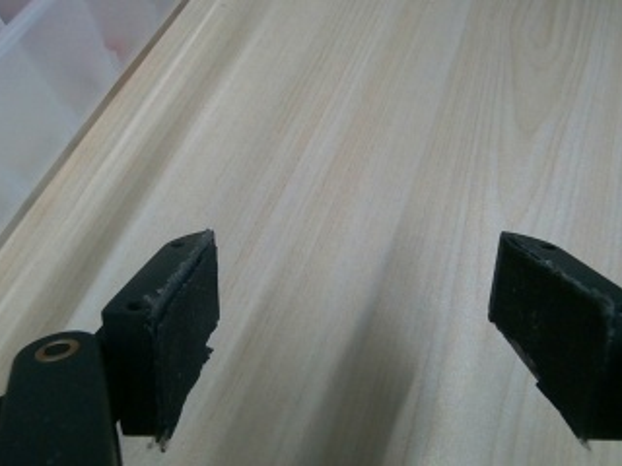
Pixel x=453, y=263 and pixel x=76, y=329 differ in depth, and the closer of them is pixel x=76, y=329.
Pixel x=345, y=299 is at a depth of 5 in.
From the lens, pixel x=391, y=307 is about 5 in away.
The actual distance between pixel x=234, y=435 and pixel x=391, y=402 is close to 2 in.
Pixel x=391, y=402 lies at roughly 5 in from the camera.
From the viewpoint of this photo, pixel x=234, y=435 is 5 in away.
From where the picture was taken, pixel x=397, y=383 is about 5 in away.
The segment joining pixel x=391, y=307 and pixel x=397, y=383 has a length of 1 in.
